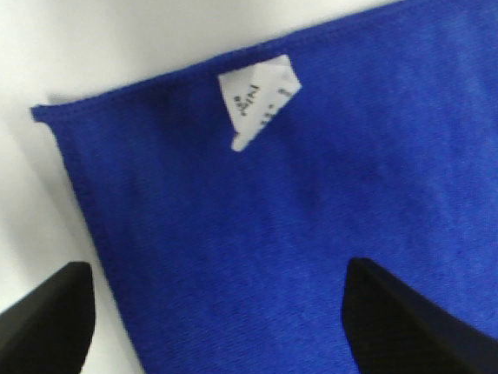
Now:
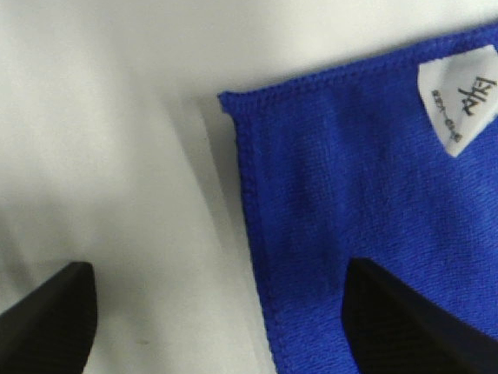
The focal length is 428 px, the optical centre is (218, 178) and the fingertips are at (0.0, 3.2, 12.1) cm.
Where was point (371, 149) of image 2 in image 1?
[192, 148]
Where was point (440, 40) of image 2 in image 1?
[234, 53]
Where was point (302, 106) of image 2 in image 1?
[122, 114]
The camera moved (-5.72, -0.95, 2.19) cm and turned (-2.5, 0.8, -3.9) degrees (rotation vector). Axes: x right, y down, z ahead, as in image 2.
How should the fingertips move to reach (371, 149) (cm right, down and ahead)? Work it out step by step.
Match in image 1: (192, 148)
Lens distortion: small
With the camera's turn undone = (192, 148) rotated by (2.5, -0.8, 3.9) degrees = (189, 127)
Parallax in x = 189 − 371 = -182 px
Pixels from centre = 189 − 218 = -29 px
Depth = (focal length × move right − pixels from centre × move ahead) / parallax = (428 × (-5.72) − (-29) × 2.19) / (-182) = (-2448.16 − (-63.51)) / (-182) = -2384.65 / (-182) = 13.1 cm
Right of the camera = (x − centre x) × depth / focal length = (371 − 218) × 13.1 / 428 = 4.7 cm
Down from the camera = (y − centre y) × depth / focal length = (149 − 178) × 13.1 / 428 = -0.9 cm
From the fingertips = (right, down, depth) − fingertips = (4.7, -0.9, 13.1) − (0.0, 3.2, 12.1) = (4.7, -4.1, 1.0) cm
Between the fingers? no
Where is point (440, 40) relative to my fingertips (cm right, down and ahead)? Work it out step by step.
Match in image 1: (234, 53)
Lens distortion: small
With the camera's turn undone = (234, 53) rotated by (2.5, -0.8, 3.9) degrees = (237, 34)
Parallax in x = 237 − 440 = -203 px
Pixels from centre = 237 − 218 = 19 px
Depth = (focal length × move right − pixels from centre × move ahead) / parallax = (428 × (-5.72) − 19 × 2.19) / (-203) = (-2448.16 − 41.61) / (-203) = -2489.77 / (-203) = 12.3 cm
Right of the camera = (x − centre x) × depth / focal length = (440 − 218) × 12.3 / 428 = 6.4 cm
Down from the camera = (y − centre y) × depth / focal length = (40 − 178) × 12.3 / 428 = -4.0 cm
From the fingertips = (right, down, depth) − fingertips = (6.4, -4.0, 12.3) − (0.0, 3.2, 12.1) = (6.4, -7.2, 0.2) cm
Between the fingers? no
